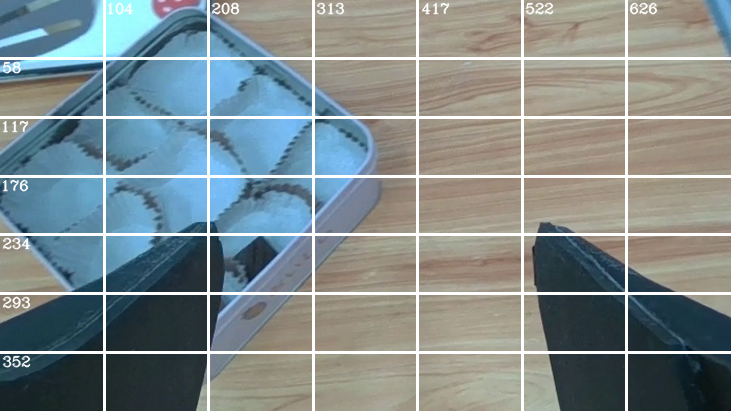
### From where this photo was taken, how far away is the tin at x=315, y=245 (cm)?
40.0 cm

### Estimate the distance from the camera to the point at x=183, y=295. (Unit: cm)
12.5 cm

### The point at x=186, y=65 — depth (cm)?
47.1 cm

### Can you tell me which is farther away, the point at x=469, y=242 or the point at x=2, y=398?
the point at x=469, y=242

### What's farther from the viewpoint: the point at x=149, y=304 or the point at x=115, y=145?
the point at x=115, y=145

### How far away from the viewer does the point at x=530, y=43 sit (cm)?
48.8 cm

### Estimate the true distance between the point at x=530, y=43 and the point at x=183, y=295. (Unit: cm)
41.8 cm

